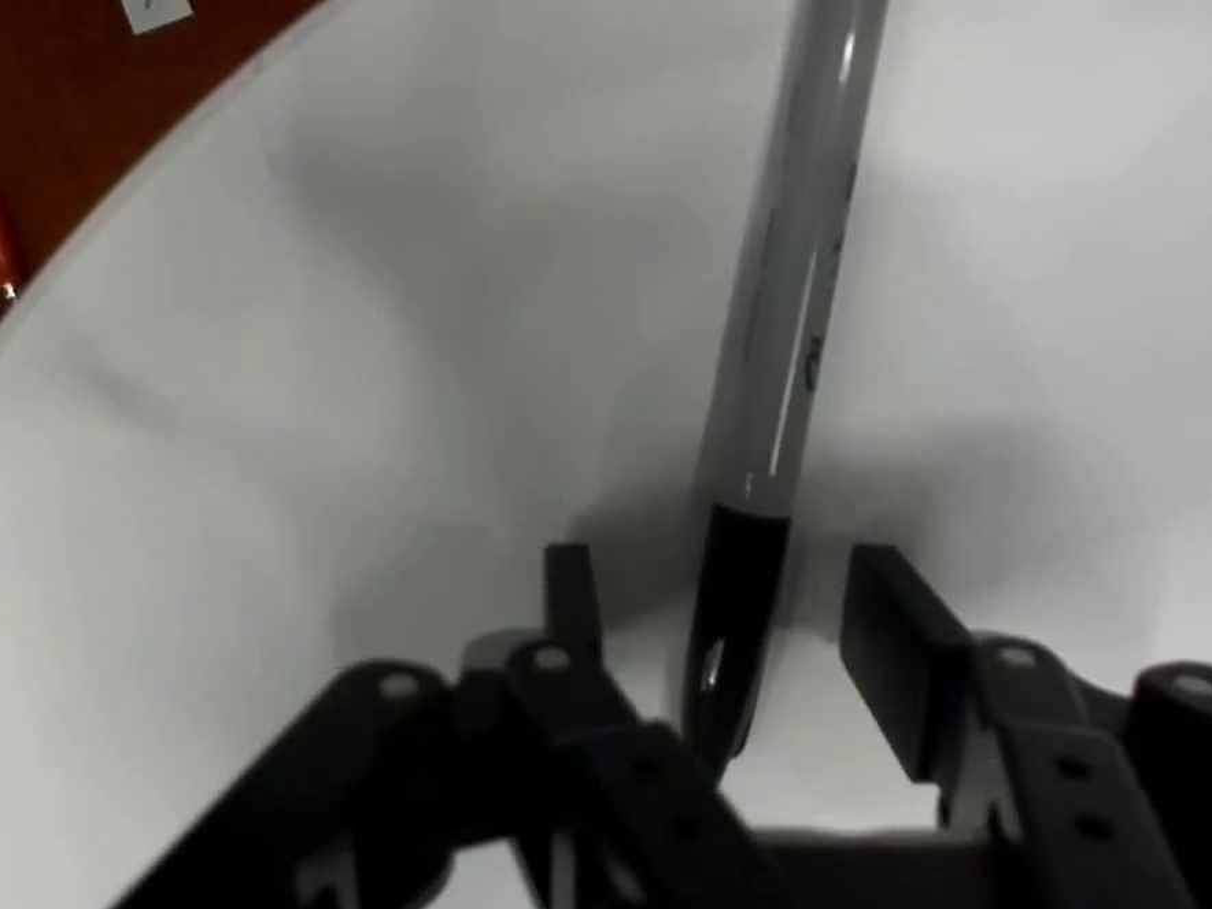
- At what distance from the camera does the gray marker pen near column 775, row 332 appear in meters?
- About 0.154m.
